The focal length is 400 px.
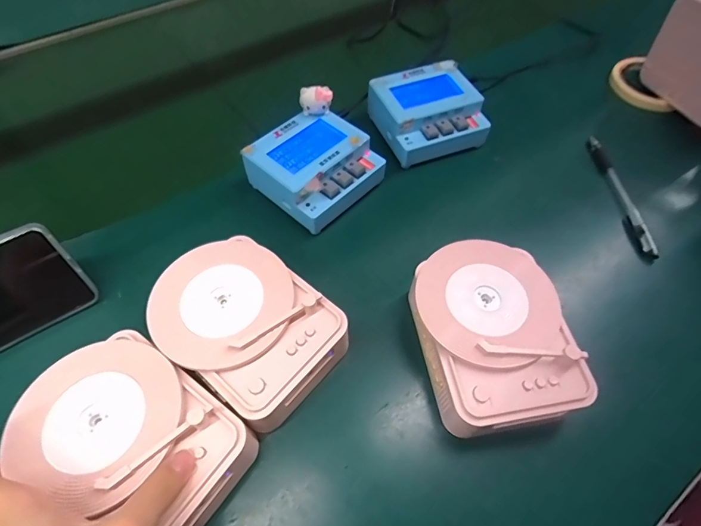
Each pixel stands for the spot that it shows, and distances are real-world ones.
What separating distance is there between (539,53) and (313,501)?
768 mm

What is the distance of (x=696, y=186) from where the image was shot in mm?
432

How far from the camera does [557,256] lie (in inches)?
15.38

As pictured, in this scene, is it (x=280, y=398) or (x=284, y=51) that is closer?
(x=280, y=398)

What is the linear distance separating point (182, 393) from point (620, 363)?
334mm

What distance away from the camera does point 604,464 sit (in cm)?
28.5

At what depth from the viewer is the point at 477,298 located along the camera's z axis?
0.296 metres

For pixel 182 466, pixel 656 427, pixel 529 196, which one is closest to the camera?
pixel 182 466

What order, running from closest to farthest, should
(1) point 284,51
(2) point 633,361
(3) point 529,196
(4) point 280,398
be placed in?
(4) point 280,398 → (2) point 633,361 → (3) point 529,196 → (1) point 284,51

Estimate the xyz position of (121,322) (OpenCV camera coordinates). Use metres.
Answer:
(-0.191, 0.050, 0.338)

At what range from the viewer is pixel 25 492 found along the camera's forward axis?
0.647 feet

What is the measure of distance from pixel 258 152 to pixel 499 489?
1.140ft

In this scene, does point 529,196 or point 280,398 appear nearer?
point 280,398

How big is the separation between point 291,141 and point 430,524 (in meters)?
0.349

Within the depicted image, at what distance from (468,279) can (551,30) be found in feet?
1.878

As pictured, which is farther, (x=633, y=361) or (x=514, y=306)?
(x=633, y=361)

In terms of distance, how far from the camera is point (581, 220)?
41.1 cm

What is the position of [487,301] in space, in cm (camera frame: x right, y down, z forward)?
(10.0, 2.8, 29.5)

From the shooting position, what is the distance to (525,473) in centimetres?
30.7

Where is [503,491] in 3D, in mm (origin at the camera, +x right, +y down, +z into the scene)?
(117, 174, 309)

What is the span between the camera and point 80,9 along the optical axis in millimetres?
979

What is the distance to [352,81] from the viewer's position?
597mm

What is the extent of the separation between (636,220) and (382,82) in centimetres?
29.0
